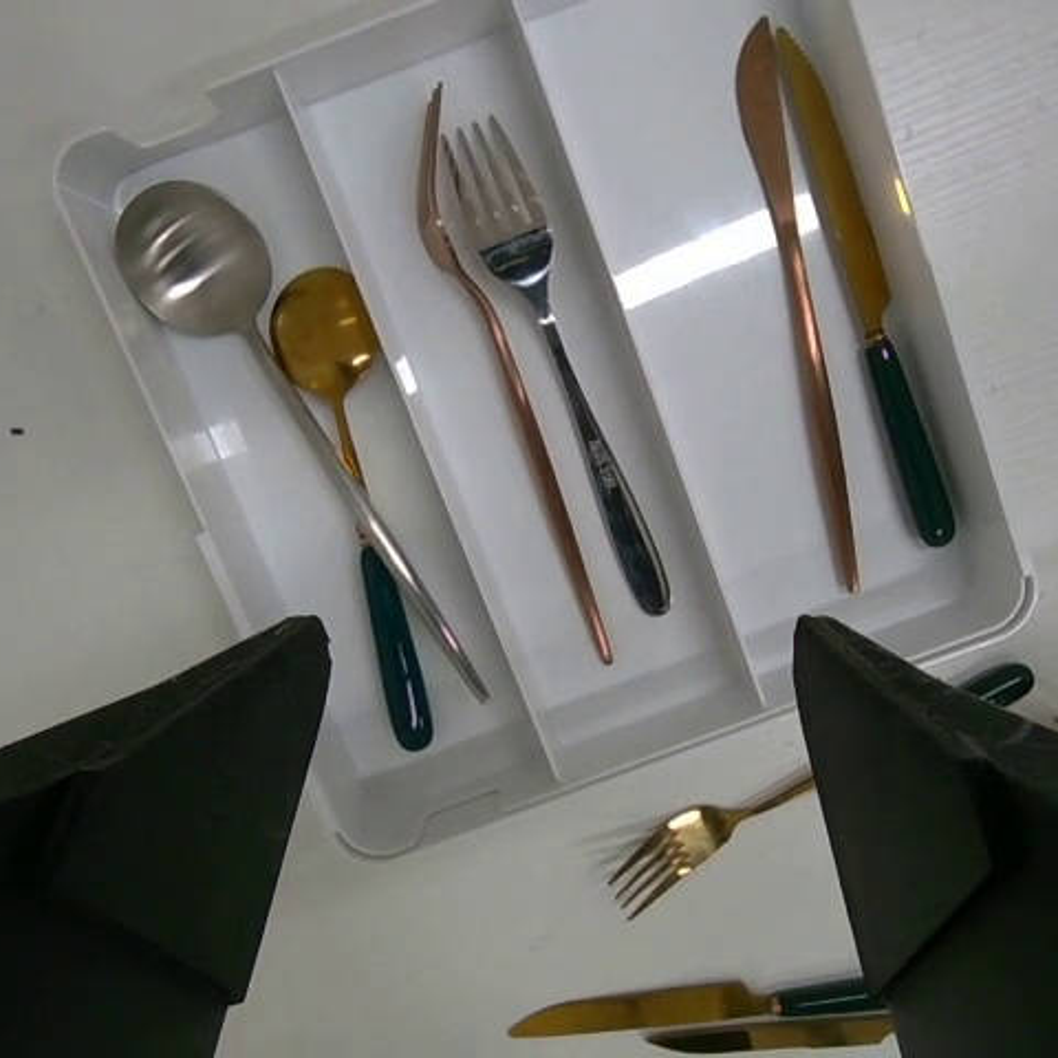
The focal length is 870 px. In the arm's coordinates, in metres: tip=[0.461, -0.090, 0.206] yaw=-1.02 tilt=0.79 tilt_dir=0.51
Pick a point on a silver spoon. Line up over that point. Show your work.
Silver spoon: pixel (192, 258)
Going straight down, the gripper lands at: (553, 535)
Offset right in the picture ≈ -0.122 m
Offset up in the picture ≈ 0.097 m
Picture right, in the arm's axes = (cos(yaw), sin(yaw)) = (cos(-1.02), sin(-1.02)) = (0.523, -0.852)
Picture up, in the arm's axes = (-sin(yaw), cos(yaw)) = (0.852, 0.523)
Move = offset right · picture right + offset up · picture up = -0.122 · (0.523, -0.852) + 0.097 · (0.852, 0.523) = (0.019, 0.155) m
Target = tip + move = (0.461, -0.090) + (0.019, 0.155) = (0.480, 0.065) m
Distance to move = √(0.019² + 0.155²) = 0.156 m
Lined up to begin with (within 0.02 m)? 0.156 ≥ 0.02, so no
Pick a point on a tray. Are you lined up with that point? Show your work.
Tray: pixel (609, 89)
Going straight down, the gripper lands at: (553, 535)
Offset right in the picture ≈ 0.020 m
Offset up in the picture ≈ 0.161 m
Picture right, in the arm's axes = (cos(yaw), sin(yaw)) = (cos(-1.02), sin(-1.02)) = (0.523, -0.852)
Picture up, in the arm's axes = (-sin(yaw), cos(yaw)) = (0.852, 0.523)
Move = offset right · picture right + offset up · picture up = 0.020 · (0.523, -0.852) + 0.161 · (0.852, 0.523) = (0.148, 0.067) m
Target = tip + move = (0.461, -0.090) + (0.148, 0.067) = (0.609, -0.023) m
Distance to move = √(0.148² + 0.067²) = 0.162 m
Lined up (within 0.02 m)? 0.162 ≥ 0.02, so no
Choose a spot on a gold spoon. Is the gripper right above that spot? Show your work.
Gold spoon: pixel (325, 336)
Going straight down, the gripper lands at: (553, 535)
Offset right in the picture ≈ -0.082 m
Offset up in the picture ≈ 0.074 m
Picture right, in the arm's axes = (cos(yaw), sin(yaw)) = (cos(-1.02), sin(-1.02)) = (0.523, -0.852)
Picture up, in the arm's axes = (-sin(yaw), cos(yaw)) = (0.852, 0.523)
Move = offset right · picture right + offset up · picture up = -0.082 · (0.523, -0.852) + 0.074 · (0.852, 0.523) = (0.020, 0.109) m
Target = tip + move = (0.461, -0.090) + (0.020, 0.109) = (0.481, 0.019) m
Distance to move = √(0.020² + 0.109²) = 0.111 m
Lined up (within 0.02 m)? 0.111 ≥ 0.02, so no
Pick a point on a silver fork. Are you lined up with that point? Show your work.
Silver fork: pixel (505, 219)
Going straight down, the gripper lands at: (553, 535)
Offset right in the picture ≈ -0.016 m
Offset up in the picture ≈ 0.113 m
Picture right, in the arm's axes = (cos(yaw), sin(yaw)) = (cos(-1.02), sin(-1.02)) = (0.523, -0.852)
Picture up, in the arm's axes = (-sin(yaw), cos(yaw)) = (0.852, 0.523)
Move = offset right · picture right + offset up · picture up = -0.016 · (0.523, -0.852) + 0.113 · (0.852, 0.523) = (0.088, 0.073) m
Target = tip + move = (0.461, -0.090) + (0.088, 0.073) = (0.549, -0.017) m
Distance to move = √(0.088² + 0.073²) = 0.114 m
Lined up (within 0.02 m)? 0.114 ≥ 0.02, so no
